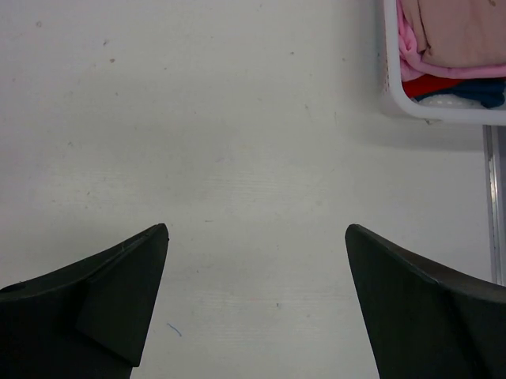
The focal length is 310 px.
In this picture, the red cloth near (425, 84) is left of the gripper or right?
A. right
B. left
A.
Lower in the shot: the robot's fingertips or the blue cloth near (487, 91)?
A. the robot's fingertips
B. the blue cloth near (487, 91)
A.
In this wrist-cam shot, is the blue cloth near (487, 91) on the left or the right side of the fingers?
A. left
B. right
B.
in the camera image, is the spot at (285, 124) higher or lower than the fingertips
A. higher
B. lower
A.
